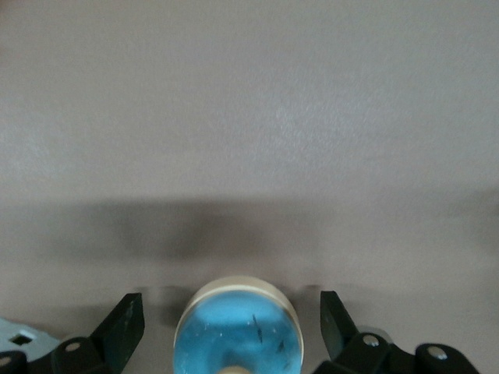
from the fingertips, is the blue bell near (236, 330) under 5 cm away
yes
